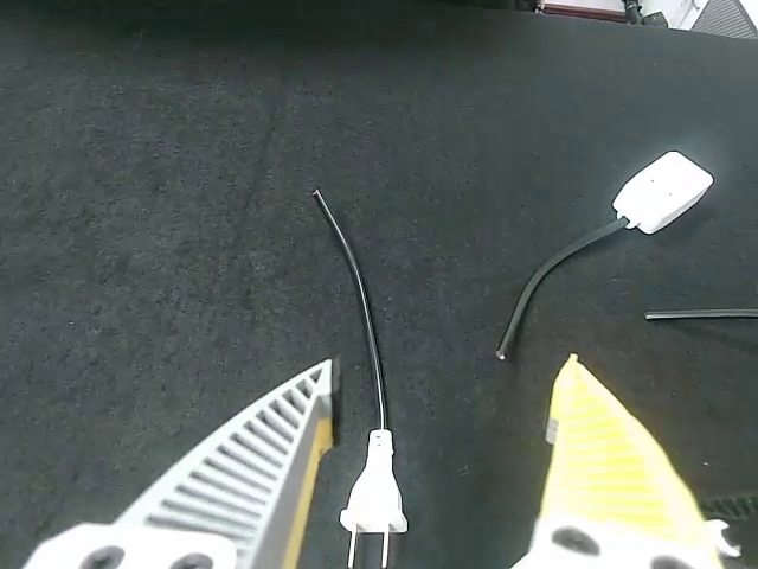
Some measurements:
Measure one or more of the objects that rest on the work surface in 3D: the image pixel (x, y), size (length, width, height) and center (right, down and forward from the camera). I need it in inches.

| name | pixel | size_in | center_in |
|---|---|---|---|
| white power plug | [672, 184] | [1.8, 1.1, 0.9] | [5.9, -1.9, 11.5] |

